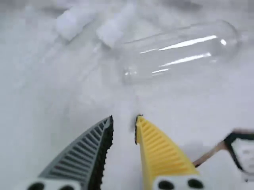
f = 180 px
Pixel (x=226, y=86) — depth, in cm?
The depth is 17.5 centimeters.
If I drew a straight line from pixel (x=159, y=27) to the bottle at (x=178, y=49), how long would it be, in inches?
Best guess: 1.2 inches.
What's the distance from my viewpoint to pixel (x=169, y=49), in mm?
Pixel (x=169, y=49) sits about 183 millimeters away.
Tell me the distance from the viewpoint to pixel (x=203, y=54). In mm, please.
About 175 millimeters from the camera.
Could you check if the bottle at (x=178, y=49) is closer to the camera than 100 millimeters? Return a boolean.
False
